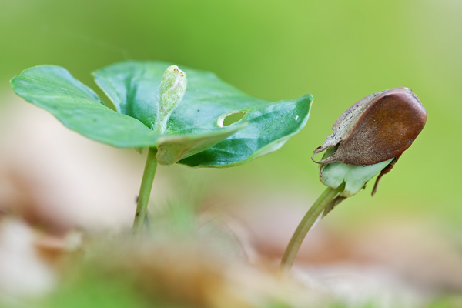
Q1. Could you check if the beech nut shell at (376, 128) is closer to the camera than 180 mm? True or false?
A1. true

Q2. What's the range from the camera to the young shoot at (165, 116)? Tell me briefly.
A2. Close to 81 mm.

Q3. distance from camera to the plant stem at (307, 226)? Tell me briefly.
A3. About 81 mm from the camera.

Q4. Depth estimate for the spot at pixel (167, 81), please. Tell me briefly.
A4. Roughly 78 mm.

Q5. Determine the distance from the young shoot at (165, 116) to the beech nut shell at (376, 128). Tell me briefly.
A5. ~30 mm

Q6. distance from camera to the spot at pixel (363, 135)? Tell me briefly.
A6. Maybe 75 mm.

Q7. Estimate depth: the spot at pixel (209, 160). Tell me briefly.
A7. Around 82 mm.

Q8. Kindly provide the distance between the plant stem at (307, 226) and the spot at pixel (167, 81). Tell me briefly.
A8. roughly 29 mm

